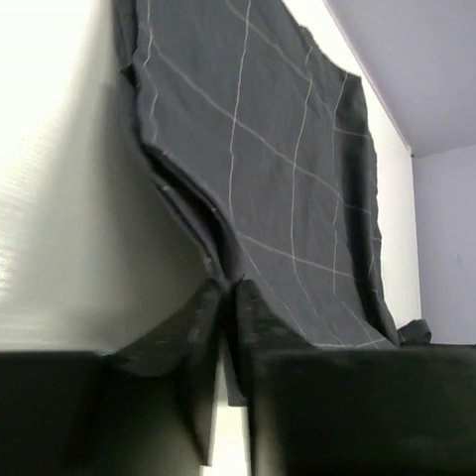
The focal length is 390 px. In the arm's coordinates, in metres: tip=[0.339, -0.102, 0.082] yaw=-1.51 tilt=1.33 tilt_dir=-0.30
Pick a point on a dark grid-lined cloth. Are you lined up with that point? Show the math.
Dark grid-lined cloth: at (246, 123)
Spot straight below the gripper: (117, 298)
Error right in the picture ≈ 0.104 m
Error up in the picture ≈ 0.146 m
Picture right, in the arm's axes = (cos(yaw), sin(yaw)) = (cos(-1.51), sin(-1.51)) = (0.061, -0.998)
Picture up, in the arm's axes = (-sin(yaw), cos(yaw)) = (0.998, 0.061)
Move = error right × picture right + error up × picture up = 0.104 × (0.061, -0.998) + 0.146 × (0.998, 0.061) = (0.152, -0.095) m
Goal = tip + move = (0.339, -0.102) + (0.152, -0.095) = (0.491, -0.197) m
Distance to move = √(0.152² + (-0.095)²) = 0.179 m
Lined up (within 0.02 m)? 0.179 ≥ 0.02, so no
